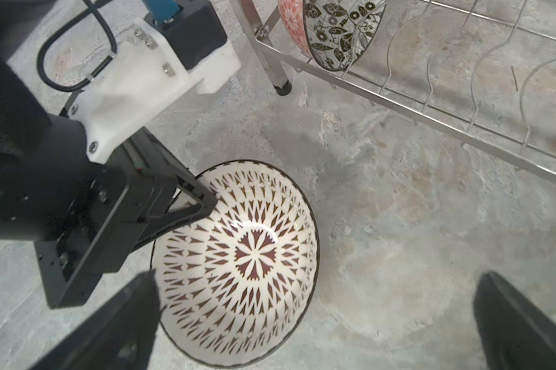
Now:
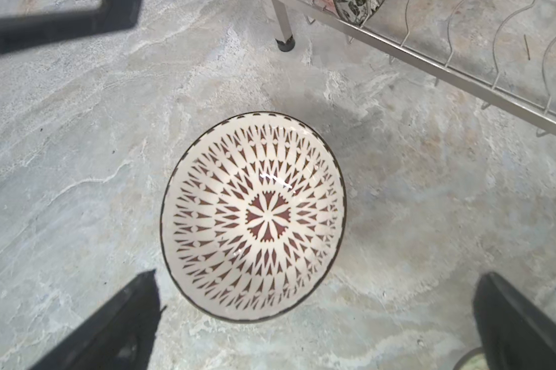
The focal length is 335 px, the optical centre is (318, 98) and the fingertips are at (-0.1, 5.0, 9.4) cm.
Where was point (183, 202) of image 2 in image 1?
[173, 243]
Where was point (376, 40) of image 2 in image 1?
[353, 87]
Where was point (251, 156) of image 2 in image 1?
[240, 196]
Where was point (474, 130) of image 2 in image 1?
[464, 163]
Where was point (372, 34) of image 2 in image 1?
[352, 80]
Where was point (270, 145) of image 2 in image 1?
[257, 187]
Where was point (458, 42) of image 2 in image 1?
[446, 78]
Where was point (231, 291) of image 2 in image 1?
[213, 330]
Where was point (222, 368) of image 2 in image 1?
out of view
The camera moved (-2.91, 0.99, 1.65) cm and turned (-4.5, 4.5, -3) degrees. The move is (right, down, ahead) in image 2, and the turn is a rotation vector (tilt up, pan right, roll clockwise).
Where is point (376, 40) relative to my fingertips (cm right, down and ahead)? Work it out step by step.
Match in image 1: (353, 87)
Lens distortion: small
With the camera's turn undone = (353, 87) rotated by (4.5, -4.5, 3) degrees = (328, 62)
Parallax in x = 328 - 376 = -48 px
Pixels from centre = 328 - 318 = 10 px
Depth = (focal length * move right - pixels from centre * move ahead) / parallax = (335 * (-2.91) - 10 * 1.65) / (-48) = (-974.85 - 16.5) / (-48) = -991.35 / (-48) = 20.7 cm
Right of the camera: about 3.6 cm
Down from the camera: about -3.3 cm
From the fingertips = (right, down, depth) - fingertips = (3.6, -3.3, 20.7) - (-0.1, 5.0, 9.4) = (3.7, -8.3, 11.3) cm
Between the fingers? no
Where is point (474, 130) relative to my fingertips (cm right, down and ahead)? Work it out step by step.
Match in image 1: (464, 163)
Lens distortion: small
With the camera's turn undone = (464, 163) rotated by (4.5, -4.5, 3) degrees = (429, 141)
Parallax in x = 429 - 474 = -45 px
Pixels from centre = 429 - 318 = 111 px
Depth = (focal length * move right - pixels from centre * move ahead) / parallax = (335 * (-2.91) - 111 * 1.65) / (-45) = (-974.85 - 183.15) / (-45) = -1158 / (-45) = 25.7 cm
Right of the camera = (x - centre x) * depth / focal length = (474 - 318) * 25.7 / 335 = 12.0 cm
Down from the camera = (y - centre y) * depth / focal length = (130 - 98) * 25.7 / 335 = 2.5 cm
From the fingertips = (right, down, depth) - fingertips = (12.0, 2.5, 25.7) - (-0.1, 5.0, 9.4) = (12.1, -2.5, 16.3) cm
Between the fingers? no
